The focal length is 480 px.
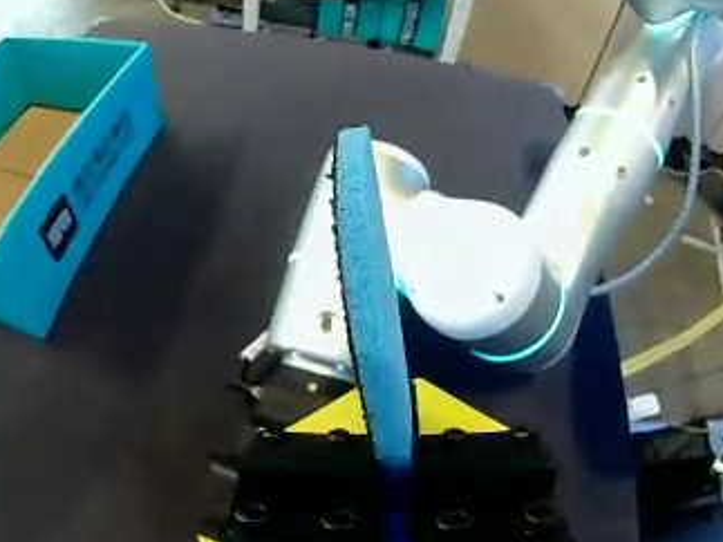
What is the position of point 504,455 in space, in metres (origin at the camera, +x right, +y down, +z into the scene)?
(0.027, 0.037, 0.084)

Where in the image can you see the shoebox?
(23, 180)

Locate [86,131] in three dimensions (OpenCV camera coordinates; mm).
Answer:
(-308, -141, 443)

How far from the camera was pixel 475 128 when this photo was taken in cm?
71.5

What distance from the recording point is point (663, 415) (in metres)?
1.251

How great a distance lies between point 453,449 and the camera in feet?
0.293

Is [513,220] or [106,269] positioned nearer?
[513,220]

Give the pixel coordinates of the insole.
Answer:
[365, 303]

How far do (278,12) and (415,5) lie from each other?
51.2 cm

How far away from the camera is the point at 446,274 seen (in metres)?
0.318

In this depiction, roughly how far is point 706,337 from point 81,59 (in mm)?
2006

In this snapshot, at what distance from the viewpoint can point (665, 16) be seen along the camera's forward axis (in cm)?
35.5

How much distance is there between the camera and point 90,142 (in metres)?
0.460

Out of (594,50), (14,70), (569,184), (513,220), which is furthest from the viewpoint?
(594,50)

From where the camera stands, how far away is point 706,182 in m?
1.970

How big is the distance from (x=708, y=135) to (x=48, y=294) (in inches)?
105.72

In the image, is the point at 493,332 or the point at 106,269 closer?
the point at 493,332

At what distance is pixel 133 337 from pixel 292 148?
1.101ft

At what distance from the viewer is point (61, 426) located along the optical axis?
39.1cm
